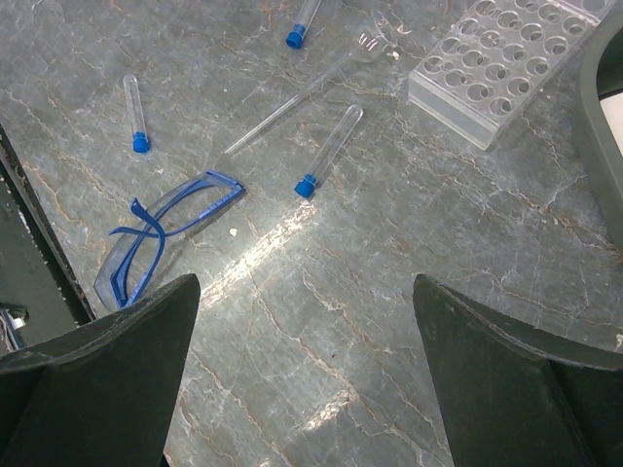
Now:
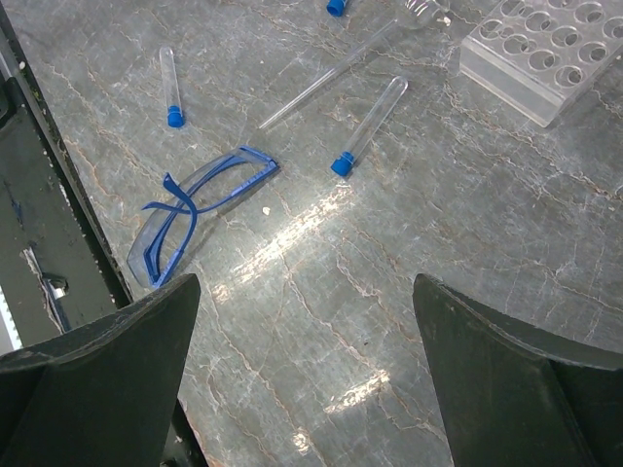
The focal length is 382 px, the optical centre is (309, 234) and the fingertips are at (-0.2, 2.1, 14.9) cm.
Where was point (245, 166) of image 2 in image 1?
[211, 190]
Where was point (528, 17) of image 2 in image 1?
[464, 54]
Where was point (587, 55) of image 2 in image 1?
[515, 88]
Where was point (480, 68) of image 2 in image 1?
[426, 98]
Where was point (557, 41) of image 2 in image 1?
[490, 75]
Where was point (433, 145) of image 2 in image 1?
[388, 167]
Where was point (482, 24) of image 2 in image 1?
[426, 59]
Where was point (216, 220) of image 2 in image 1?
[184, 242]
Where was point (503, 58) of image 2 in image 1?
[445, 90]
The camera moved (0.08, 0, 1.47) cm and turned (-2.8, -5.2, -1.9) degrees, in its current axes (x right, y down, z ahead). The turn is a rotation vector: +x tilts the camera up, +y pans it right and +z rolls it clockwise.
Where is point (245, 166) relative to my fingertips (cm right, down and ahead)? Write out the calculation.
In image 1: (211, 190)
Lens distortion: small
Without the rotation = (211, 190) rotated by (2.8, 5.2, 1.9) degrees = (248, 169)
Shift in x = 248 − 245 = 3 px, too small to triangulate
Depth ≈ 32.7 cm
Right of the camera = (x − centre x) × depth / focal length = (245 − 309) × 32.7 / 382 = -5.5 cm
Down from the camera = (y − centre y) × depth / focal length = (166 − 234) × 32.7 / 382 = -5.8 cm
From the fingertips = (right, down, depth) − fingertips = (-5.5, -5.8, 32.7) − (-0.2, 2.1, 14.9) = (-5.3, -7.9, 17.8) cm
Between the fingers? no
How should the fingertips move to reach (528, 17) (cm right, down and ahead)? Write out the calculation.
In image 1: (464, 54)
Lens distortion: small
Without the rotation = (464, 54) rotated by (2.8, 5.2, 1.9) degrees = (517, 28)
Shift in x = 517 − 528 = -11 px
Pixels from centre = 517 − 309 = 208 px
Depth = (focal length × move right − pixels from centre × move ahead) / shift = (382 × 0.08 − 208 × 1.47) / (-11) = (30.56 − 305.76) / (-11) = -275.2 / (-11) = 25.0 cm
Right of the camera ≈ 14.5 cm
Down from the camera ≈ -14.4 cm
From the fingertips = (right, down, depth) − fingertips = (14.5, -14.4, 25.0) − (-0.2, 2.1, 14.9) = (14.7, -16.5, 10.1) cm
Between the fingers? no
